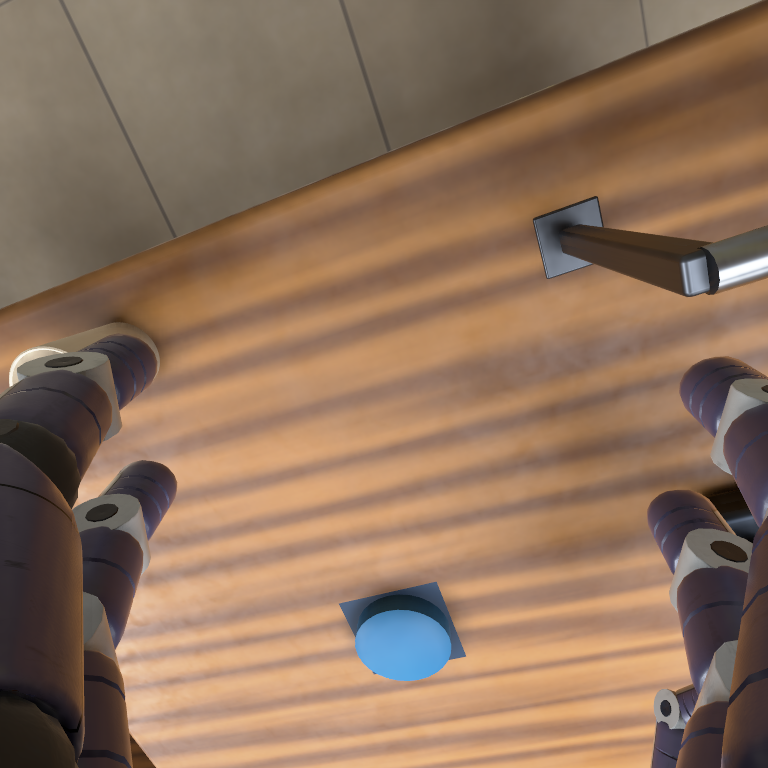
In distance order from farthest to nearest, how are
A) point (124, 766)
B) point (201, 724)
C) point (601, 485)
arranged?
point (201, 724)
point (601, 485)
point (124, 766)

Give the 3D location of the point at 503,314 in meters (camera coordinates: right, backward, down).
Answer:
(0.096, -0.382, -0.056)

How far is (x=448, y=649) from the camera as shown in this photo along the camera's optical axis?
486mm

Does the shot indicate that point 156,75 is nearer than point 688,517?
No

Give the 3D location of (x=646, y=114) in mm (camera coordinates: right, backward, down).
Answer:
(180, -326, -185)

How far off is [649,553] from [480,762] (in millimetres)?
352

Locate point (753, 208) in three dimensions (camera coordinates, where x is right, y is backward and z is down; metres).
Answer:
(0.266, -0.342, -0.126)

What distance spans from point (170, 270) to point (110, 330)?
67 mm

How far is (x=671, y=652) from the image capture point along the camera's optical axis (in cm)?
49.5

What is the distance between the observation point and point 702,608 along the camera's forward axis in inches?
5.74

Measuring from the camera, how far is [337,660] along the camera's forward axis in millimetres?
534

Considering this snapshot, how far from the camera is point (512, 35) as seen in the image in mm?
959

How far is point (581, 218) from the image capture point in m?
0.350

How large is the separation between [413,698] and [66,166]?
50.96 inches

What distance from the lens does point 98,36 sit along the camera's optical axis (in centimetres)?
101.0

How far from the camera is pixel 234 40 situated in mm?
995

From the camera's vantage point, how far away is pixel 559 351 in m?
0.389

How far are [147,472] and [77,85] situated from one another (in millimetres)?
1233

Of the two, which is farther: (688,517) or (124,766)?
(688,517)

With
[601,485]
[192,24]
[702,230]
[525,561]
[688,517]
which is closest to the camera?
[688,517]

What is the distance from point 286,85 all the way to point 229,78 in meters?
0.124

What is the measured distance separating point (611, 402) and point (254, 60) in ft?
3.401

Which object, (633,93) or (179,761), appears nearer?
(633,93)
